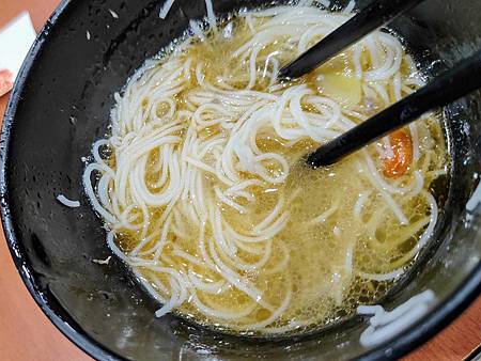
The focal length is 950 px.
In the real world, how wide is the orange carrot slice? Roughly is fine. The breadth of the orange carrot slice is about 10 mm.
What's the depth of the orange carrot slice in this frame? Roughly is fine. The orange carrot slice is at a depth of 322 mm.
